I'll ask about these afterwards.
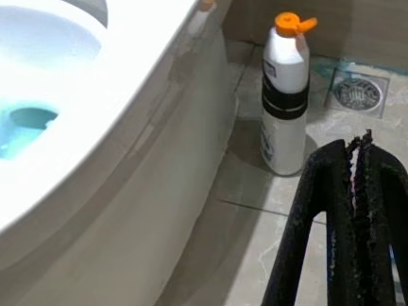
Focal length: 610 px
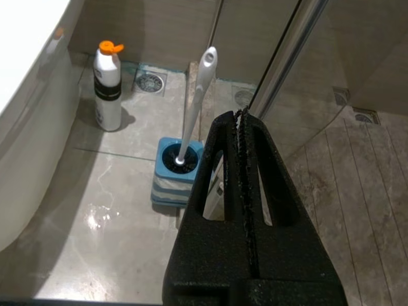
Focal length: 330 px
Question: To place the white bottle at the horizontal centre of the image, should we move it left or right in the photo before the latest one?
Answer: left

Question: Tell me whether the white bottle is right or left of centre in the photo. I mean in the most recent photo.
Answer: left

